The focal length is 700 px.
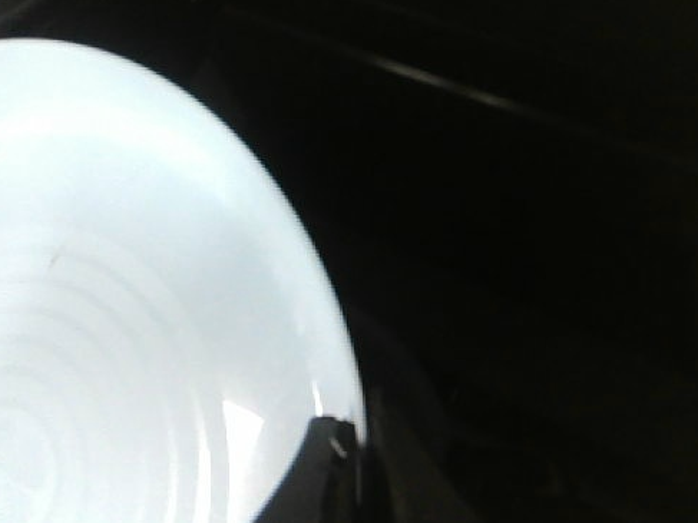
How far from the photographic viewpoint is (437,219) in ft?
0.748

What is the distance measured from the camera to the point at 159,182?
12.5 cm

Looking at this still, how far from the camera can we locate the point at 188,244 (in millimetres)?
124

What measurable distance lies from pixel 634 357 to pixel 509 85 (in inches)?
3.76

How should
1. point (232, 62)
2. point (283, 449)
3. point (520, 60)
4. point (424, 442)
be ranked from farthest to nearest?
point (232, 62)
point (520, 60)
point (424, 442)
point (283, 449)

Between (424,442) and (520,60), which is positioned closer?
(424,442)

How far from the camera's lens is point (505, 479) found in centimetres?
20.3

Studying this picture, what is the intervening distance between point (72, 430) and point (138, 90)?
0.206ft

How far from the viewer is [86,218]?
0.131 metres

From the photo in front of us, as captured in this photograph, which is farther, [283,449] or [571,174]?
[571,174]

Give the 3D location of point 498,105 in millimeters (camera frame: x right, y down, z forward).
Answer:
(49, -51, 234)

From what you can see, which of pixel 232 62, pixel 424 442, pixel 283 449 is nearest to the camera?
pixel 283 449

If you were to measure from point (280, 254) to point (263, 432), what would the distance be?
3.1 centimetres

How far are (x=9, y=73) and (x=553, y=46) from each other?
6.70 inches

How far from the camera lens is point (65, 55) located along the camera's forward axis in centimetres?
12.6

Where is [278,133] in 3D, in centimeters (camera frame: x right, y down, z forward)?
(-2.4, -4.4, 24.7)

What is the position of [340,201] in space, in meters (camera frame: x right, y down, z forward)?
(-0.003, -0.020, 0.236)

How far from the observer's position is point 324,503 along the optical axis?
0.276ft

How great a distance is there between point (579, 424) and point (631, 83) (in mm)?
109

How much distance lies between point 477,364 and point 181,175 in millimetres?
122

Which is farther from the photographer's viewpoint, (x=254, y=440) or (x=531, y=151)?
(x=531, y=151)

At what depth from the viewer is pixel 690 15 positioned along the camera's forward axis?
23.1 centimetres

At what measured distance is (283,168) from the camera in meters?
0.243
